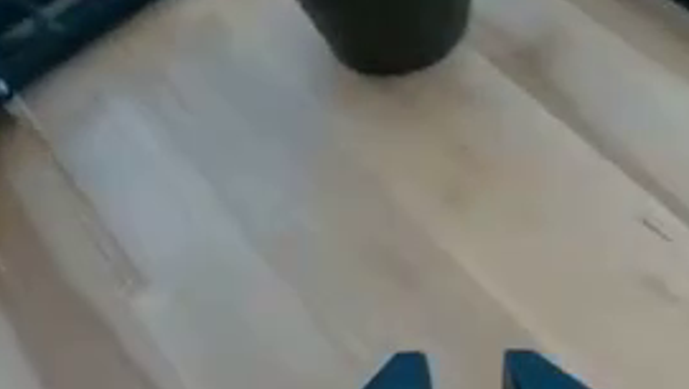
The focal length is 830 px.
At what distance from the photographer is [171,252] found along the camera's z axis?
1.401ft

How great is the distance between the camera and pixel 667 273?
35.8 cm

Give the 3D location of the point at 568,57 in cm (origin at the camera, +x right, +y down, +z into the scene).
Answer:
(11.9, -7.2, 43.4)

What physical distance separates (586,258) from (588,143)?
6.4 centimetres

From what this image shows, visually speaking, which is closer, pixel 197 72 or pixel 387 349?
pixel 387 349

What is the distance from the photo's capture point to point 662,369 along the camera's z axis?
0.336 metres

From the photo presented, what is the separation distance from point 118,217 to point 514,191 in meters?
0.210

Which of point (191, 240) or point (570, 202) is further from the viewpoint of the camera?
point (191, 240)

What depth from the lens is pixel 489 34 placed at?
45.6 centimetres

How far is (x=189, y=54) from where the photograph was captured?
501 millimetres

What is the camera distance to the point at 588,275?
36.7cm

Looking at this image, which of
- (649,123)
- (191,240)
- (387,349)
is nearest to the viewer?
(387,349)

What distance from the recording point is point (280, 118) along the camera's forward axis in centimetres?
45.8

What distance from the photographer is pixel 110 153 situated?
47.3cm

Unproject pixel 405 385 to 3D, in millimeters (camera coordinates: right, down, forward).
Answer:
(7, 21, 91)

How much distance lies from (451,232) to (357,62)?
0.376 ft

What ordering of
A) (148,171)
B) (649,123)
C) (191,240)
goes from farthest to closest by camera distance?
(148,171)
(191,240)
(649,123)

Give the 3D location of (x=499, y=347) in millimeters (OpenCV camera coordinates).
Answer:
(69, 67, 359)

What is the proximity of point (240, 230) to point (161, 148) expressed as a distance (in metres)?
0.077

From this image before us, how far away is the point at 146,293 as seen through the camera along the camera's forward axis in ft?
1.372

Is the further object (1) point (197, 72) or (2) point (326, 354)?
(1) point (197, 72)

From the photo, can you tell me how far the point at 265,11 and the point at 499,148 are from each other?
17.7cm

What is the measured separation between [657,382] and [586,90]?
15.8 cm
